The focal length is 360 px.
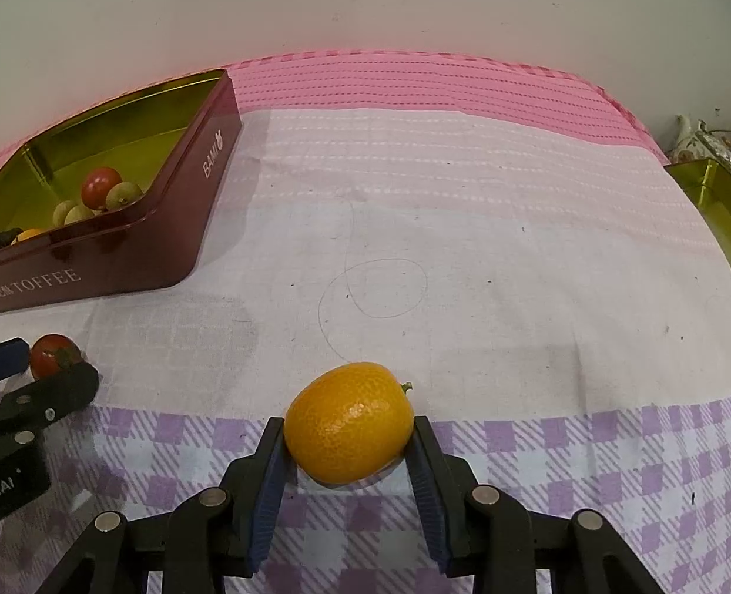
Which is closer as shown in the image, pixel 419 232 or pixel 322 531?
pixel 322 531

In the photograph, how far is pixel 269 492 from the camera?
8.0 centimetres

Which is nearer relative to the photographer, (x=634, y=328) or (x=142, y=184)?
(x=634, y=328)

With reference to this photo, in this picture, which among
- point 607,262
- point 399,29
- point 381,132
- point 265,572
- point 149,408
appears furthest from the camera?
point 399,29

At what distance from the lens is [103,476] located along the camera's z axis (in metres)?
0.105

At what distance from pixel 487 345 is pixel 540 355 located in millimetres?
25

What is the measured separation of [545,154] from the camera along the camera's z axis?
0.778ft

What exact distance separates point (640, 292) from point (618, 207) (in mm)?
79

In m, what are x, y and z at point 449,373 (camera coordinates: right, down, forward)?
(0.033, 0.029, 0.136)

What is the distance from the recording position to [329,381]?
10.6 cm

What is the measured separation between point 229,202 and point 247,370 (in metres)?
0.108

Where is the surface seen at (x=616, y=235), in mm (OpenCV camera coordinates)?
(160, -43, 190)

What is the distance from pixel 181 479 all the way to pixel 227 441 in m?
0.024

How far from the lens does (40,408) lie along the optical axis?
8.6 centimetres

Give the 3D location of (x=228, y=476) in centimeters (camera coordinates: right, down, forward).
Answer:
(-3.5, 4.6, 8.0)

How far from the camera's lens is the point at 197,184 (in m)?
0.169

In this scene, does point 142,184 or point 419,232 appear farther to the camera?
point 142,184

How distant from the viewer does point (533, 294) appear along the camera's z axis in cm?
16.0

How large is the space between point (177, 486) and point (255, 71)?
0.388 metres

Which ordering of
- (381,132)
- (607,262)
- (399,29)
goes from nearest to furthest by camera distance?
(607,262) < (381,132) < (399,29)

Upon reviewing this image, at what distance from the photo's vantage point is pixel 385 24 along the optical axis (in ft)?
1.071

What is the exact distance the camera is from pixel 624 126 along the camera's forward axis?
284 millimetres

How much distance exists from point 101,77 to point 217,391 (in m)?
0.486
